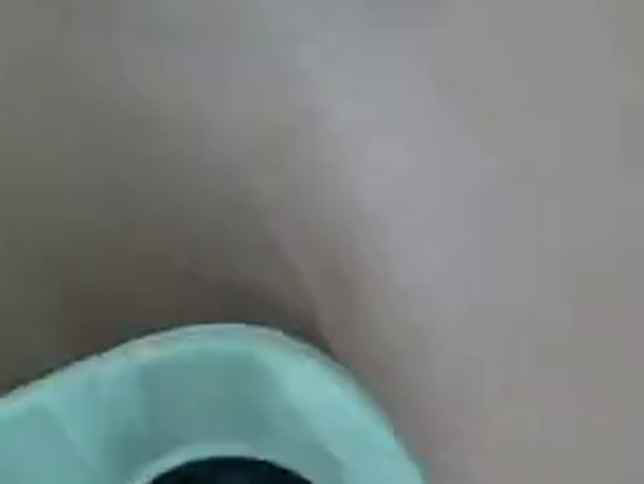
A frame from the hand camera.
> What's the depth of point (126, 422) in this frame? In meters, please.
0.172 m
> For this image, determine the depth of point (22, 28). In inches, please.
8.7 in
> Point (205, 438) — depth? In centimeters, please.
17.3 cm
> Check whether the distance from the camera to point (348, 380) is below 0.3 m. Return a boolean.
true
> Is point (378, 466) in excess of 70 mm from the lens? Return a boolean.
true
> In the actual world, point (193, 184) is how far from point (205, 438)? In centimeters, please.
7.4 cm
